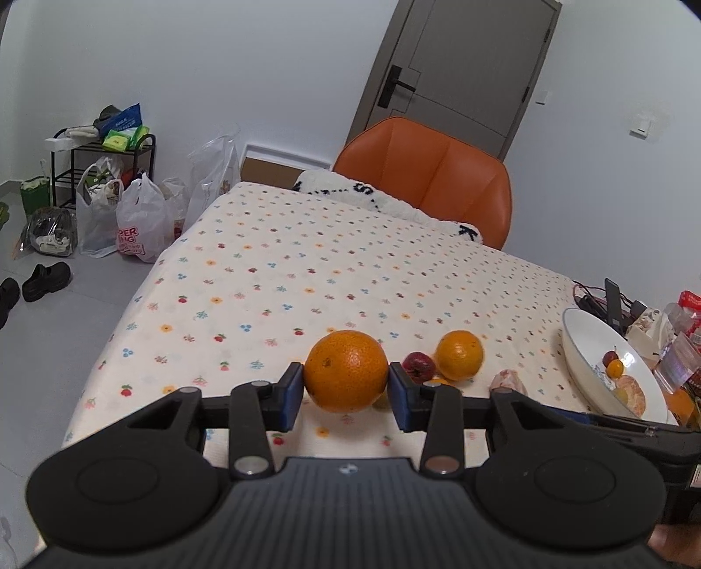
Query: How far into the scene is the point at (538, 94), counting from the camera?
Result: Approximately 4.4 feet
Query: Next, the distance between the point at (97, 342) and the point at (538, 94).
Result: Approximately 7.8 feet
Query: how far between the point at (440, 106) and the point at (132, 266)
Result: Approximately 5.6 feet
Query: Has the point at (440, 106) got more than 8 feet of space between it and the camera?
Result: No
Query: Quick sanity check: the point at (97, 342) more than 7 feet out from the camera?
Result: No
